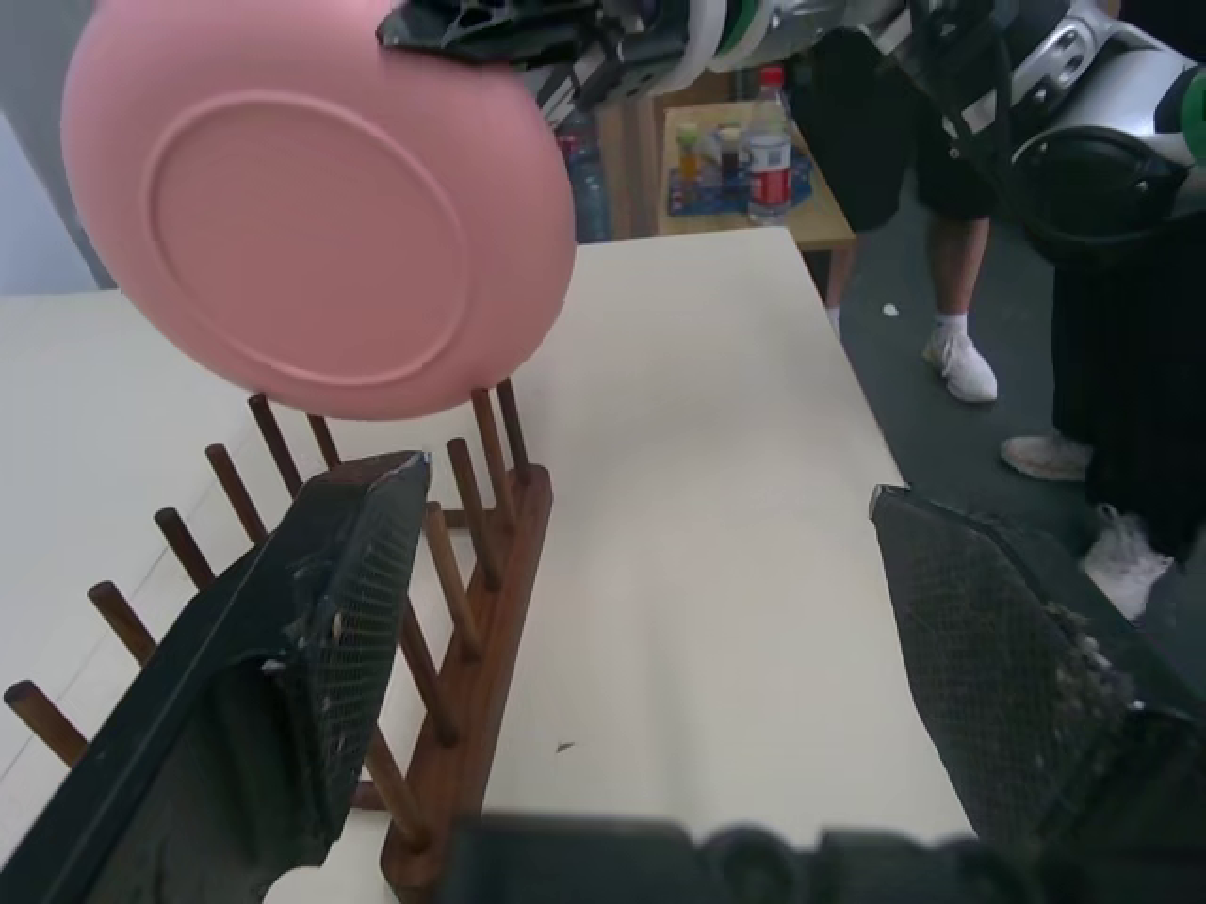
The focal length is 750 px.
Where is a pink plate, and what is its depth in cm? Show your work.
Location: (336, 215)
Edges: (80, 209), (571, 209)
Size in the image = 571 - 80 = 491 px
Real size ≈ 16.4 cm
Distance from the camera = focal length · real size / size in the image = 750 · 16.4 / 491 = 25.1 cm
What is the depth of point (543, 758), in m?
0.283
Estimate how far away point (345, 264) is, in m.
0.250
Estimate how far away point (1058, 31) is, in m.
0.288
